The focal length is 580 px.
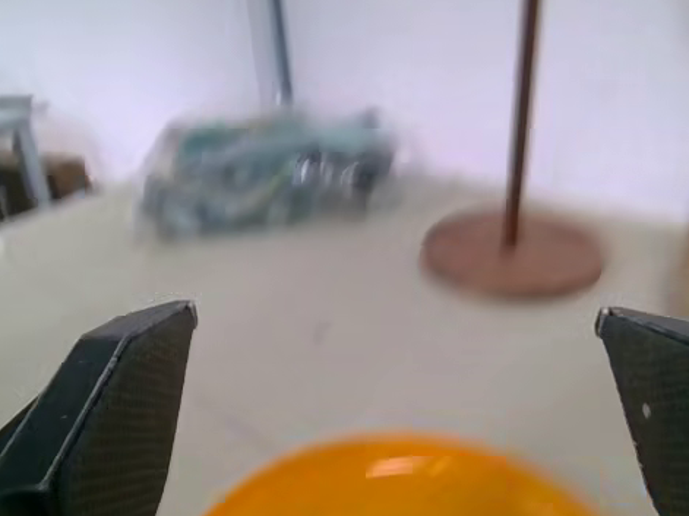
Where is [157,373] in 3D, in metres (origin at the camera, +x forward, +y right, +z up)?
(0.080, -0.027, -0.017)

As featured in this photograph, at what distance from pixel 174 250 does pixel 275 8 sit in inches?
20.22

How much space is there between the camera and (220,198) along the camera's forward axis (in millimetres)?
563

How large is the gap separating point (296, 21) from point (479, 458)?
2.492ft

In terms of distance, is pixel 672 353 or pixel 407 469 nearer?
pixel 672 353

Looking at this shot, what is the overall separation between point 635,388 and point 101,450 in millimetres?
80

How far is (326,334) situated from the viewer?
404 mm

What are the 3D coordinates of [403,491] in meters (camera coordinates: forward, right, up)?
(0.267, 0.027, -0.110)

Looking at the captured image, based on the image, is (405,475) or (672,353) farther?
(405,475)

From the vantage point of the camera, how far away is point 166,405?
0.083 metres

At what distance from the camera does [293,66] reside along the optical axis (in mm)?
911

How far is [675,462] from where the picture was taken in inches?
3.19

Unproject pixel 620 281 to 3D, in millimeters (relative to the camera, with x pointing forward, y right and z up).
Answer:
(430, 201, -17)

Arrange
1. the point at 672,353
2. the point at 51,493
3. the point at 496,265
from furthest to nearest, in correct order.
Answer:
the point at 496,265, the point at 672,353, the point at 51,493

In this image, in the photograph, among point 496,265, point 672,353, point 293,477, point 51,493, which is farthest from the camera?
point 496,265

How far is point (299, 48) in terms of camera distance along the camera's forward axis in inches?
34.99

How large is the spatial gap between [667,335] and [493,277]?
1.174 ft

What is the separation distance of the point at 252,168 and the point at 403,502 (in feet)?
1.245

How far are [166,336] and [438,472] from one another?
0.718 feet

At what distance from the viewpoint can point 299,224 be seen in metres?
0.572

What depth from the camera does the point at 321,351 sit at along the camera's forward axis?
38.6cm

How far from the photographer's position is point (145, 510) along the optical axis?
0.074 metres
